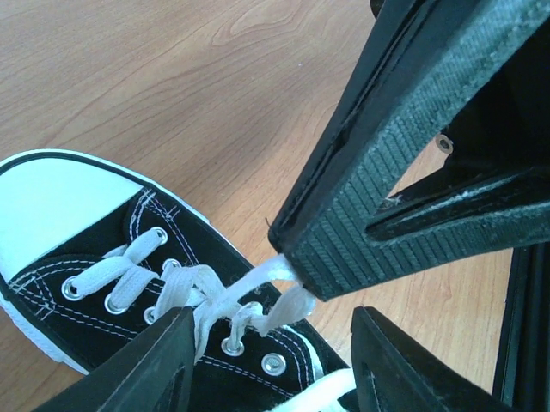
depth order the point at (532, 188) vs the point at (265, 45) - farther = the point at (265, 45)
the point at (383, 142) to the point at (209, 88) straight line = 0.231 metres
lens-to-point at (383, 142) distance = 0.057 metres
